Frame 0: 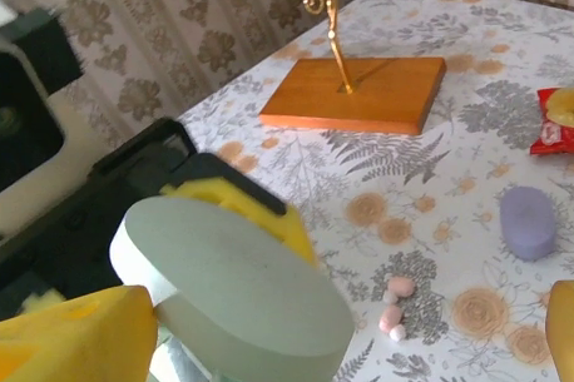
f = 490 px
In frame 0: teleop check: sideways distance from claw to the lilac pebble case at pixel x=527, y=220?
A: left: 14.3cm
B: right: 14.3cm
B
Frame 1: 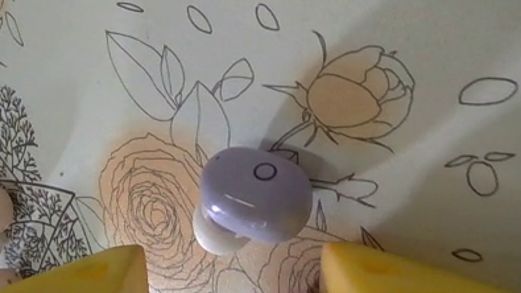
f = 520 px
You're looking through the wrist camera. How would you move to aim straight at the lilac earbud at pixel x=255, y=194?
right: 0.4cm, then up: 1.4cm
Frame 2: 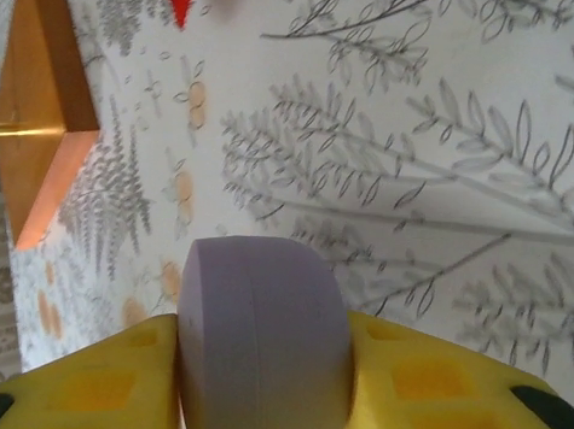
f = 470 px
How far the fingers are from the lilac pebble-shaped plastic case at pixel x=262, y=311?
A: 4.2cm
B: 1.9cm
B
